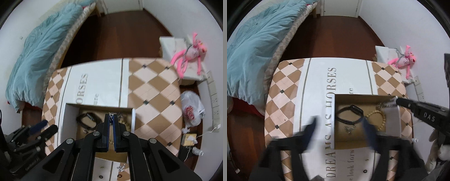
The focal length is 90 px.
Operator: what depth is the spot at (71, 106) at
Give it in centimetres. Digits only.
Robot: 23.3
Operator: From where this photo was taken, how far away is the open cardboard box at (66, 119)? Give it in centimetres. Digits only.
Robot: 21.0
Operator: Give the depth of the spot at (154, 107) relative to the camera. Give it in centimetres. Digits only.
Robot: 21.7
Operator: From the camera's point of view, is the spot at (150, 35) more than 40 cm away? Yes or no?
Robot: yes
Operator: Guess how far the spot at (137, 143) is from the lens. Give it in centimetres. Digits only.
Robot: 6.0
Operator: When you look at this photo, can you tell me which of the two, the spot at (126, 135) or the spot at (164, 69), is positioned farther away from the camera that took it?
Robot: spot at (164, 69)
Operator: From the camera's point of view, is the spot at (77, 113) more than 10 cm away? Yes or no?
Robot: yes
Operator: What is the Euclidean distance between the spot at (164, 69) and the open cardboard box at (66, 119)? Give it in centimetres. Digits only.
Robot: 34.1
